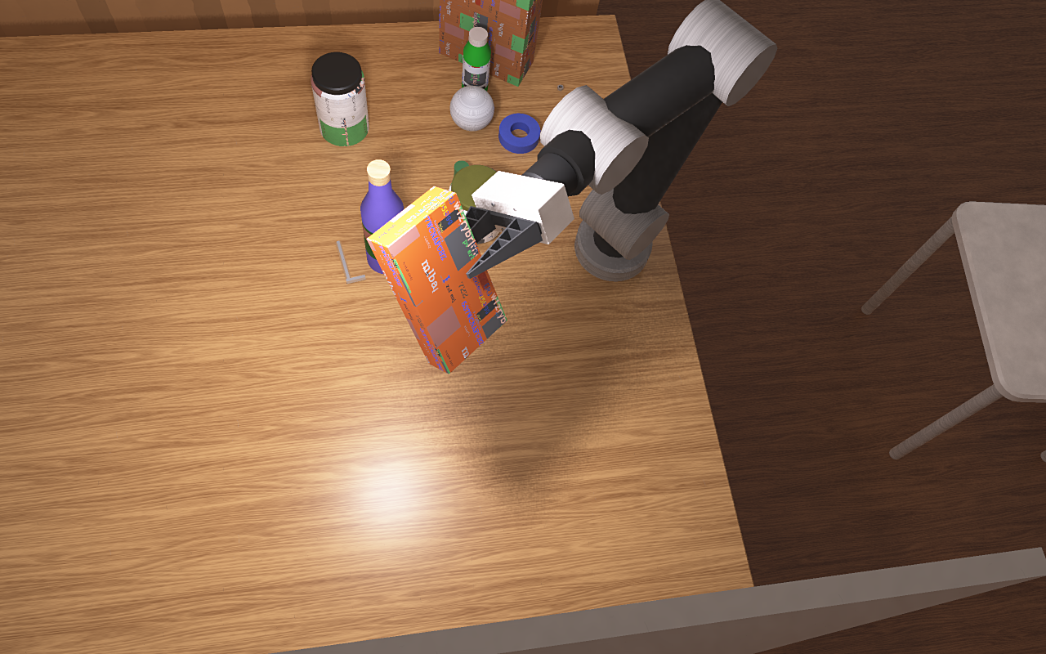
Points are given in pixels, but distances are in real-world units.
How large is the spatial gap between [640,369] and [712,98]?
1.353 feet

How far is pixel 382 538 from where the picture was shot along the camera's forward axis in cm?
116.7

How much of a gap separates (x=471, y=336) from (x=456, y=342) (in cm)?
2.1

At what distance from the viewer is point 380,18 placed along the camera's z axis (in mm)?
1710

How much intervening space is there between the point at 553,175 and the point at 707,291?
1.278 metres

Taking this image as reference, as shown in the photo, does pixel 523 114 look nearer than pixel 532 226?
No

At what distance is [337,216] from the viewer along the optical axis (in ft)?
4.499

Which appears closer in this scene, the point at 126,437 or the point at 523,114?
the point at 126,437

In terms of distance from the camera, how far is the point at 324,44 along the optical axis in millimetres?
1514

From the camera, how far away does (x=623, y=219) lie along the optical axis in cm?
125.6

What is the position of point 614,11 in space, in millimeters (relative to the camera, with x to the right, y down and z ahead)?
(269, -933, 2583)

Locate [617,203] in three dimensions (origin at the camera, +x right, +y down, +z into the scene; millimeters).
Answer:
(136, -177, 1256)

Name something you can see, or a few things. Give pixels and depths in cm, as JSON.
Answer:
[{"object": "box", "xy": [438, 278], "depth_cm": 91.6}, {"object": "hex key", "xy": [346, 266], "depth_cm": 132.6}]

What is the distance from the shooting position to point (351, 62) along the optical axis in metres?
1.325

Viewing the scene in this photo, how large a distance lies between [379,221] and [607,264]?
357mm

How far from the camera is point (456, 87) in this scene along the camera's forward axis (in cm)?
150.2

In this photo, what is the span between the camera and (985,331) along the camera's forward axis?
170.2 cm

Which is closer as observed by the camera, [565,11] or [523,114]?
[523,114]
